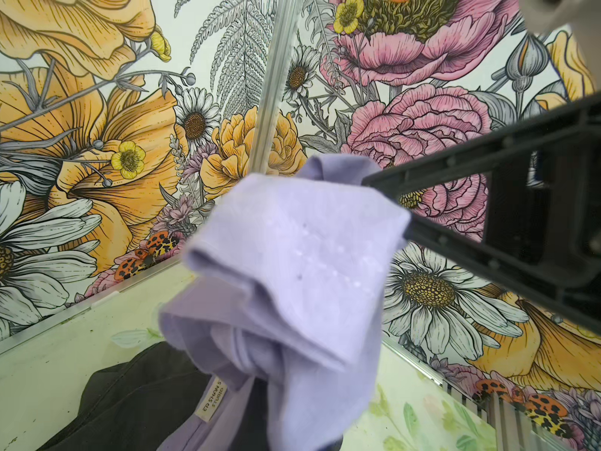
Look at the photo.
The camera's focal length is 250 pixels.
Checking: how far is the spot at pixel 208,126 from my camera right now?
Approx. 0.535 m
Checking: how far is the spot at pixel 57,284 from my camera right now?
Approx. 0.420 m
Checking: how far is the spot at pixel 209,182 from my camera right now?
Approx. 0.619 m
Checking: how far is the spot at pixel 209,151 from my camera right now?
Approx. 0.569 m
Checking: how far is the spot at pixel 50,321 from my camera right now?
Approx. 0.425 m
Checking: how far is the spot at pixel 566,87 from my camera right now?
Approx. 0.399 m
